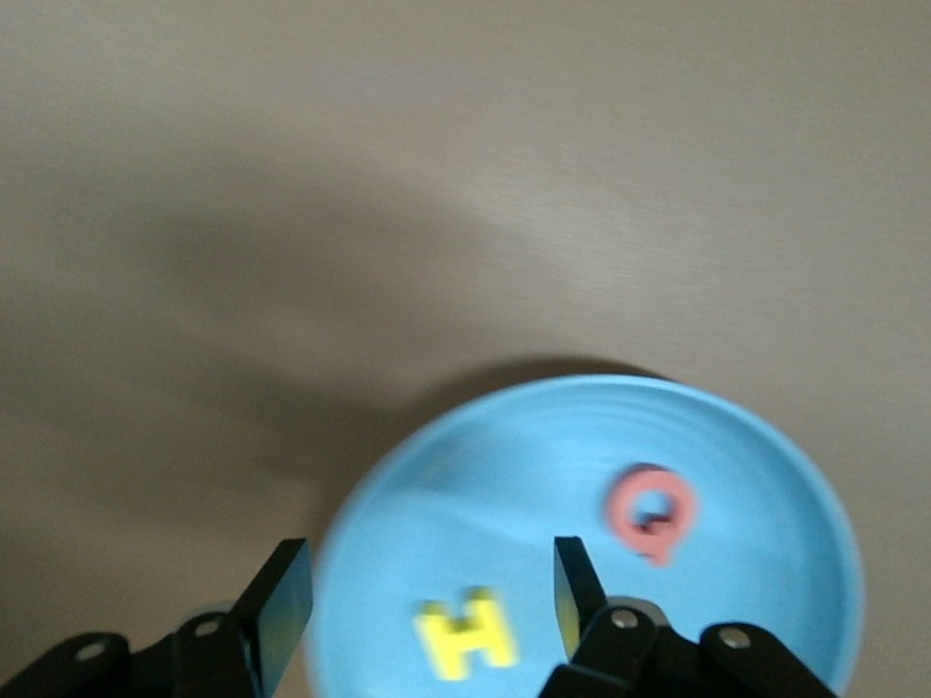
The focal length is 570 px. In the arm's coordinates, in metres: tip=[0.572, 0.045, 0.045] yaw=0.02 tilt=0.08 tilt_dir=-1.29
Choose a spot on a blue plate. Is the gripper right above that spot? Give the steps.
Blue plate: at (463, 508)
Going straight down, the gripper lands at: (435, 492)
Error right in the picture: about 0.011 m
Error up in the picture: about -0.007 m
Picture right, in the arm's axes = (cos(yaw), sin(yaw)) = (cos(0.02), sin(0.02)) = (1.000, 0.020)
Picture up, in the arm's axes = (-sin(yaw), cos(yaw)) = (-0.020, 1.000)
Move = error right * picture right + error up * picture up = 0.011 * (1.000, 0.020) + (-0.007) * (-0.020, 1.000) = (0.011, -0.007) m
Target = tip + move = (0.572, 0.045) + (0.011, -0.007) = (0.583, 0.038) m
Distance to move = sqrt(0.011^2 + (-0.007)^2) = 0.013 m
Lined up (within 0.02 m)? 0.013 < 0.02, so yes
